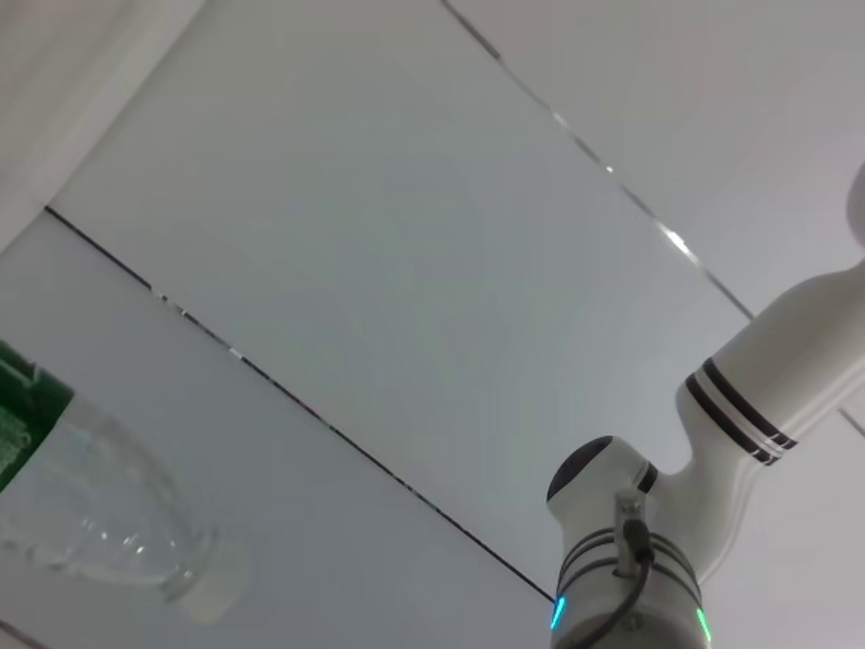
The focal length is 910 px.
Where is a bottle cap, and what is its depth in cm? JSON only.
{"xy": [227, 574], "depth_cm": 36.1}
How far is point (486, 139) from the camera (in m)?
0.825
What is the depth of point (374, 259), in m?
0.896
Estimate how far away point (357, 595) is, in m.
0.885
